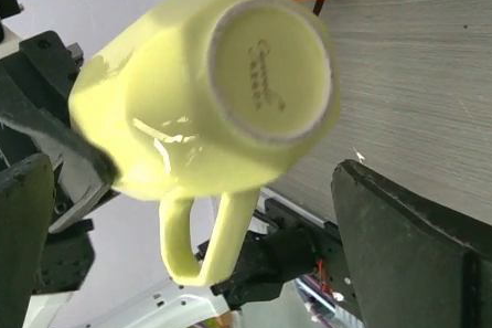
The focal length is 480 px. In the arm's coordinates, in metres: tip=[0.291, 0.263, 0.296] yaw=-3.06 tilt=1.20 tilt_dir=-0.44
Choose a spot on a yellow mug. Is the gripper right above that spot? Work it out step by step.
Yellow mug: pixel (205, 99)
Spot straight below the gripper: (192, 166)
Gap right in the image ≈ 0.007 m
Gap up in the image ≈ 0.025 m
Image right, in the arm's axes = (cos(yaw), sin(yaw)) = (cos(-3.06), sin(-3.06)) = (-0.997, -0.082)
Image up, in the arm's axes = (-sin(yaw), cos(yaw)) = (0.082, -0.997)
Move = gap right * image right + gap up * image up = 0.007 * (-0.997, -0.082) + 0.025 * (0.082, -0.997) = (-0.005, -0.025) m
Target = tip + move = (0.291, 0.263) + (-0.005, -0.025) = (0.286, 0.238) m
Distance to move = sqrt((-0.005)^2 + (-0.025)^2) = 0.025 m
Lined up (within 0.02 m)? 0.025 >= 0.02, so no
